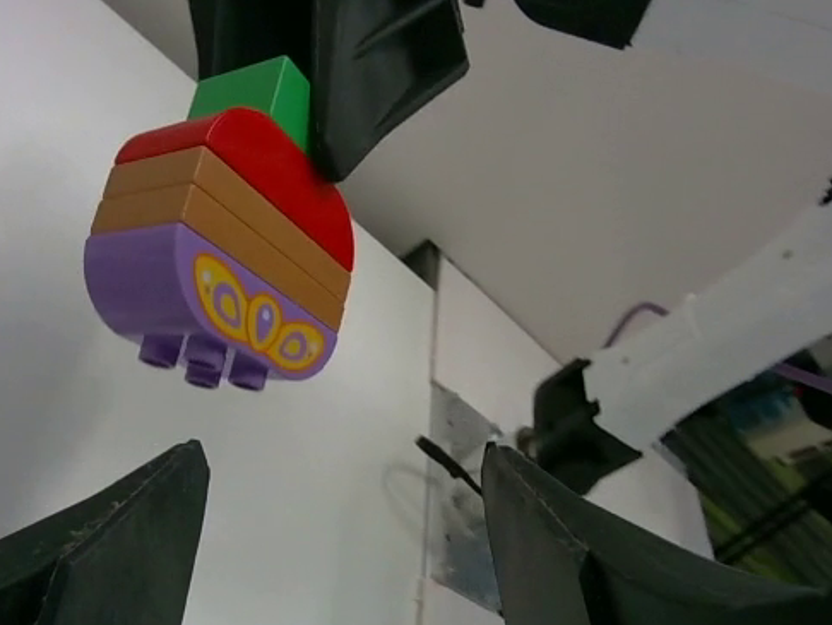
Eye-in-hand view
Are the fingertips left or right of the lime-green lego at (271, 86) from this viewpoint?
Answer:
Right
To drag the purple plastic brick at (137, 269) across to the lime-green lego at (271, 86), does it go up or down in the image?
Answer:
Up
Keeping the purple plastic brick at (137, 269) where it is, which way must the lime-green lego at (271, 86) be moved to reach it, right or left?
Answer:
Left
